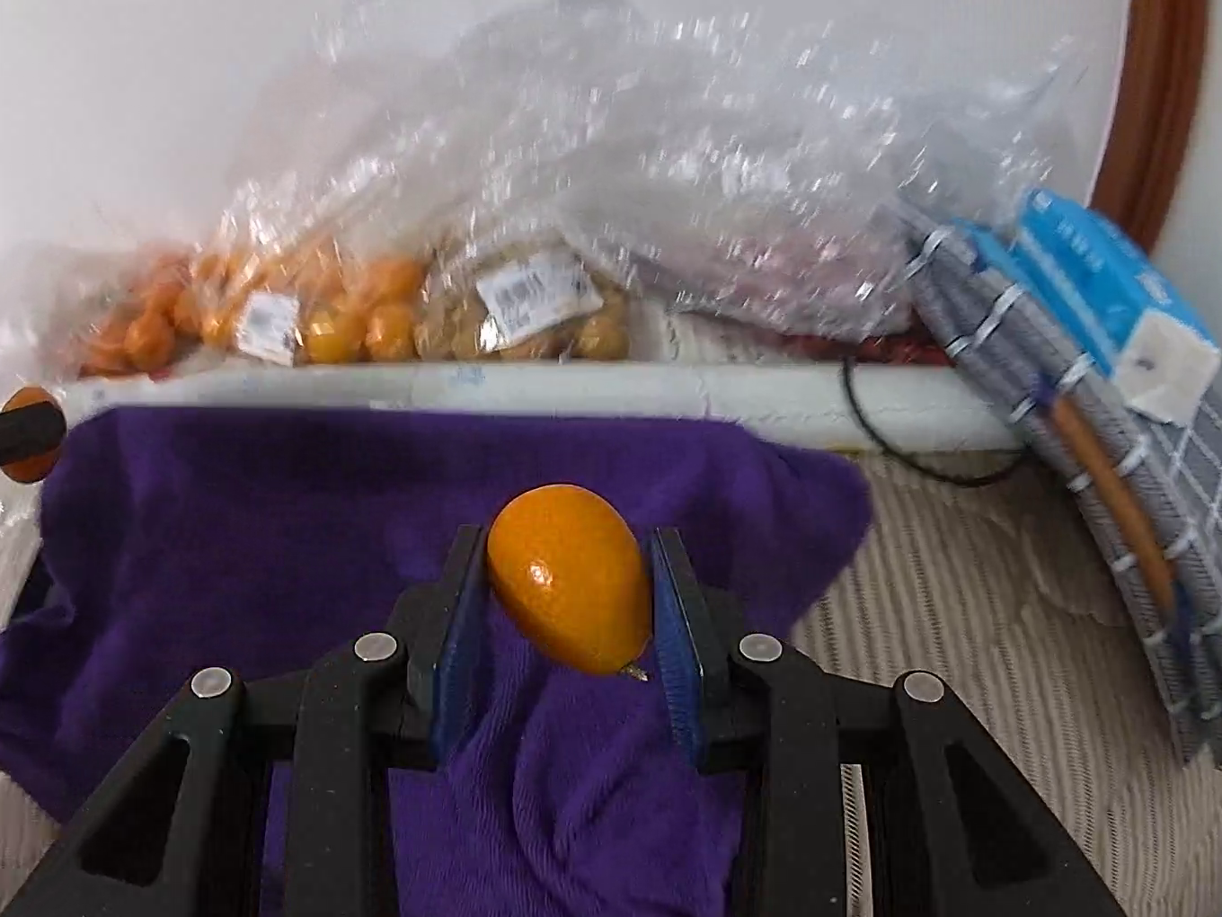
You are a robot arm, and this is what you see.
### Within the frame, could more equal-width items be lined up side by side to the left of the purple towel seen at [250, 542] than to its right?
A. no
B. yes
A. no

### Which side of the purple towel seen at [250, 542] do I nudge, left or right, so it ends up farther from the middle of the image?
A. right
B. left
A. right

